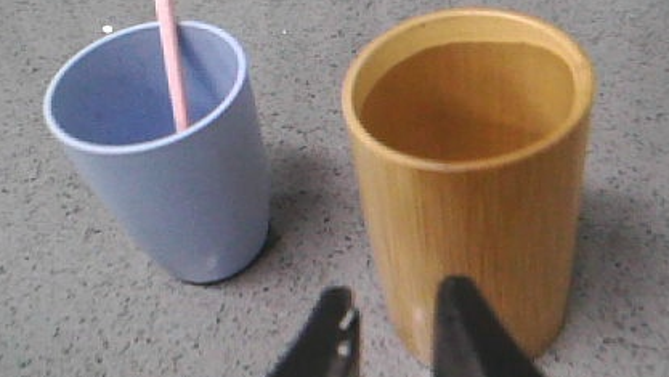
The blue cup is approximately 71 mm in width.
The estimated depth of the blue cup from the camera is 305 mm.
